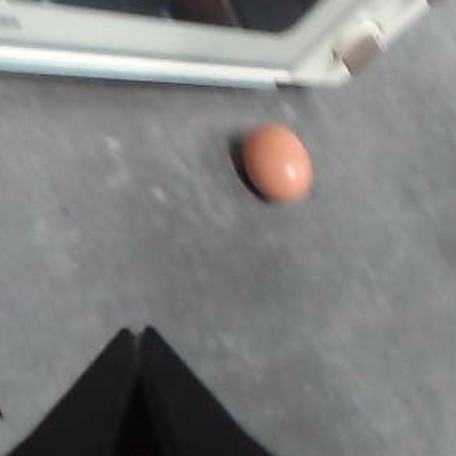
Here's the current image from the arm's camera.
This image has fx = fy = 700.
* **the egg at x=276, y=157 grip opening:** 4.8 centimetres
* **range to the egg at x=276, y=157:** 49.2 centimetres
